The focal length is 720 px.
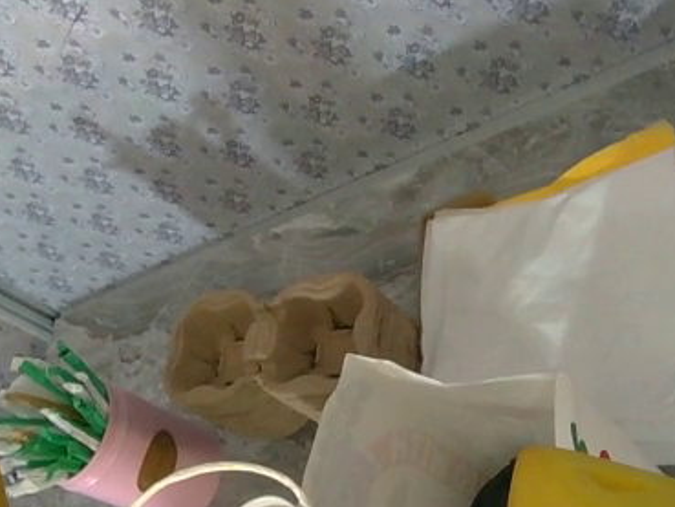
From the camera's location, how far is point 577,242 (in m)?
0.575

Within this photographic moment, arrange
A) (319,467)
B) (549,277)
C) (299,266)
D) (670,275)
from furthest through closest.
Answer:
(299,266), (549,277), (670,275), (319,467)

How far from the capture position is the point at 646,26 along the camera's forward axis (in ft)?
2.274

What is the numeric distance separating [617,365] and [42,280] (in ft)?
2.687

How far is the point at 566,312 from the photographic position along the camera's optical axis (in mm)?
557

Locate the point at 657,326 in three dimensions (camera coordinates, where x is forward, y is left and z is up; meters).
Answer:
(0.505, -0.211, -0.048)

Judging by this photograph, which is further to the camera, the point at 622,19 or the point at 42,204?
the point at 42,204

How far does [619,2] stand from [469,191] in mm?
217

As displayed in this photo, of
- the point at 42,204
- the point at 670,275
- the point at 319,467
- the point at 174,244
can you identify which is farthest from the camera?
the point at 174,244

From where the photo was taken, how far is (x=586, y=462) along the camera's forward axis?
3.56 inches

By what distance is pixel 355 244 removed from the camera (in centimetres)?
78.6

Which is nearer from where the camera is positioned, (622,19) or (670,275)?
(670,275)

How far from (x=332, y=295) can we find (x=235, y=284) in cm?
30.0

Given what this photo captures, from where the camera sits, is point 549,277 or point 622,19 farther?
point 622,19

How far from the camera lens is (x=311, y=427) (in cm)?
69.7

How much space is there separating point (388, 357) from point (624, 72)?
0.382m

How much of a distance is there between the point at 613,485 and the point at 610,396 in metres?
0.448

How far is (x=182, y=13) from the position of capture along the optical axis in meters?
0.658

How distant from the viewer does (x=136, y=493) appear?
26.14 inches

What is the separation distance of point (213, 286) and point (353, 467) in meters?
0.542

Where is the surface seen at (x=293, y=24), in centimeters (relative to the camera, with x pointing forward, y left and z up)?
(67.5, 4.3, 22.0)

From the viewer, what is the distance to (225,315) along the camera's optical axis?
65.5 cm

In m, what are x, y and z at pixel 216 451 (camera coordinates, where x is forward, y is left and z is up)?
(0.739, 0.126, -0.204)
